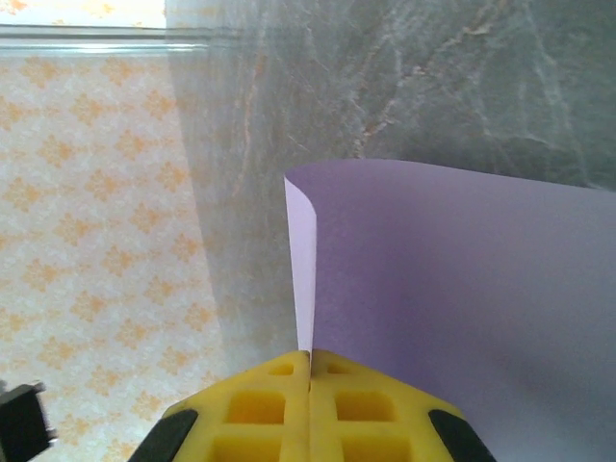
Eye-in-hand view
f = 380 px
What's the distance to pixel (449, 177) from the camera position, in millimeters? Approx. 88 millimeters
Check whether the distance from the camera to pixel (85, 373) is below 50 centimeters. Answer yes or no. No
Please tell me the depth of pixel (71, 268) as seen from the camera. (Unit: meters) Approx. 0.667 meters
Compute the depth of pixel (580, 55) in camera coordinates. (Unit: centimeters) Approx. 6.4 centimeters
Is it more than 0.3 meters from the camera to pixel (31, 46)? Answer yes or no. Yes
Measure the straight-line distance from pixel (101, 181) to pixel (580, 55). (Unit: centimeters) Approx. 75.7 centimeters
